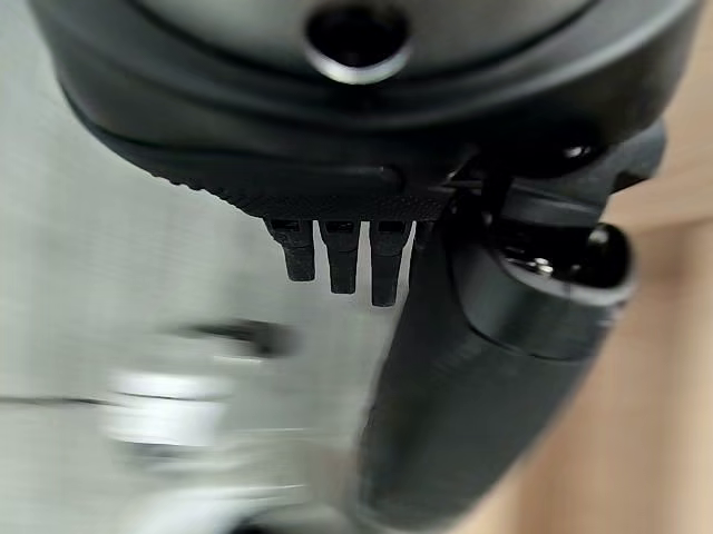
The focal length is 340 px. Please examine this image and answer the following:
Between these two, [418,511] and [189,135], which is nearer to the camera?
[189,135]

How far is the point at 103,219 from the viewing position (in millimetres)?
509

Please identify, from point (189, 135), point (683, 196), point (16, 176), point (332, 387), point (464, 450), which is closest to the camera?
point (189, 135)

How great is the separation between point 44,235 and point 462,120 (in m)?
0.652

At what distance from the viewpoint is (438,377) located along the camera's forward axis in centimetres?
6.4

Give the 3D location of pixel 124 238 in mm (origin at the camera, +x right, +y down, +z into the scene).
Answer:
(-388, -66, 524)

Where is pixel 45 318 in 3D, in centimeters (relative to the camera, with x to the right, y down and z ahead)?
(-48.4, 5.5, 49.2)

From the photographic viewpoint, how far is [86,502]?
21.32 inches

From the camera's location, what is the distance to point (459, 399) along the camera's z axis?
6.4 cm

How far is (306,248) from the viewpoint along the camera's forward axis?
0.160 m

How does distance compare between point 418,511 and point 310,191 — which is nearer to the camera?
point 310,191

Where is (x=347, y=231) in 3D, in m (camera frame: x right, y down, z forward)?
(-0.010, -0.019, 0.128)

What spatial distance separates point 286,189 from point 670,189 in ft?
1.444

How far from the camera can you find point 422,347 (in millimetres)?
65

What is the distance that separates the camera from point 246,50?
40mm

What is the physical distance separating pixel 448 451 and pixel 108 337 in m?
0.634

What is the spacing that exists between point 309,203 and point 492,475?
7.3cm

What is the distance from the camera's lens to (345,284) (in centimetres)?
17.9

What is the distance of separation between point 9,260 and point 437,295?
2.168ft

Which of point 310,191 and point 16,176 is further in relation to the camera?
point 16,176

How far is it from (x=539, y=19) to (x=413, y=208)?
3.9cm

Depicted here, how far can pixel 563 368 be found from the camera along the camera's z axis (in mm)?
57

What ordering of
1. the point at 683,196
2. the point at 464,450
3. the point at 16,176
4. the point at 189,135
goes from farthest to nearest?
the point at 16,176
the point at 683,196
the point at 464,450
the point at 189,135
